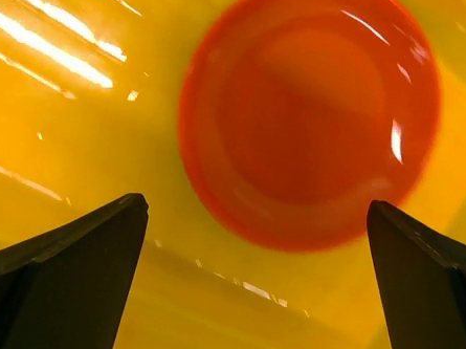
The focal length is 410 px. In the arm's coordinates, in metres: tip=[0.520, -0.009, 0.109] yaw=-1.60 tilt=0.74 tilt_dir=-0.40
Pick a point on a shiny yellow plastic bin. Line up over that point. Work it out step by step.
Shiny yellow plastic bin: at (76, 9)
Spot straight below the gripper: (219, 167)
Error right in the image ~ -0.063 m
Error up in the image ~ 0.077 m
Image right, in the arm's axes = (cos(yaw), sin(yaw)) = (cos(-1.60), sin(-1.60)) = (-0.029, -1.000)
Image up, in the arm's axes = (-sin(yaw), cos(yaw)) = (1.000, -0.029)
Move = error right * image right + error up * image up = -0.063 * (-0.029, -1.000) + 0.077 * (1.000, -0.029) = (0.079, 0.061) m
Goal = tip + move = (0.520, -0.009) + (0.079, 0.061) = (0.599, 0.052) m
Length of the move = sqrt(0.079**2 + 0.061**2) = 0.100 m
Lined up before the move (within 0.02 m)? 0.100 >= 0.02, so no
